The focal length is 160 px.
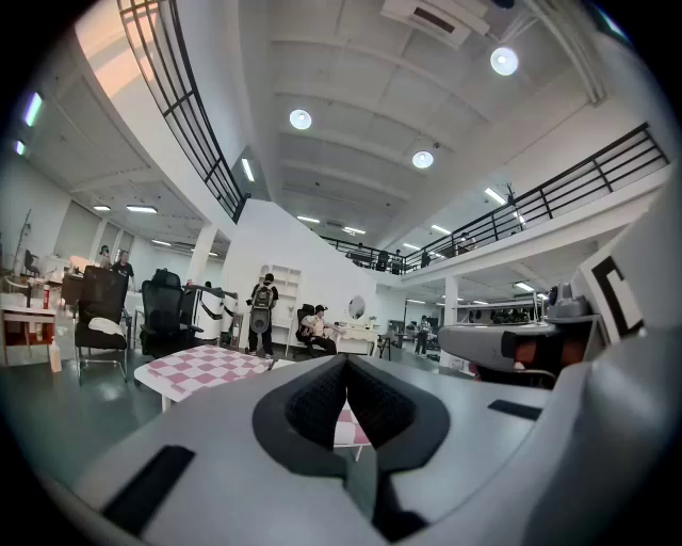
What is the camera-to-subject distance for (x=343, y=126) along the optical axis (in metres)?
3.827

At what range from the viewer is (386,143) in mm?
4154

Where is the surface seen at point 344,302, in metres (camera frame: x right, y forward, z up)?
(0.030, 3.942, -0.670)

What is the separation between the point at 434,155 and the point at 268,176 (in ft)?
18.320

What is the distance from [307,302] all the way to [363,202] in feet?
17.479

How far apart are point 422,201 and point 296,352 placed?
645.1 cm

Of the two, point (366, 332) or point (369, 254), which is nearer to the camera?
point (366, 332)

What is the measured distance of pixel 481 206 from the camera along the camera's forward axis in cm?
469.8

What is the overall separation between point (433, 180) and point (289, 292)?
19.790ft

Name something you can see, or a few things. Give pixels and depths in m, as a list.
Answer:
- cloth (208, 367): 0.547 m

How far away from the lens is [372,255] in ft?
20.261

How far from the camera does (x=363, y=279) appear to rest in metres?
4.223

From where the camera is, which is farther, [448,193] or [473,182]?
[448,193]

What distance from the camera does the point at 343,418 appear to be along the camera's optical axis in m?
0.447

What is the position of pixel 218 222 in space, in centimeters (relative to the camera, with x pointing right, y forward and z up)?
(-274.6, 295.4, 117.0)

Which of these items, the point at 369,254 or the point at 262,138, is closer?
the point at 262,138

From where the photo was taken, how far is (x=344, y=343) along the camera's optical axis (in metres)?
3.746

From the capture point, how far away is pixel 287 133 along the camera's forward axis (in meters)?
4.131
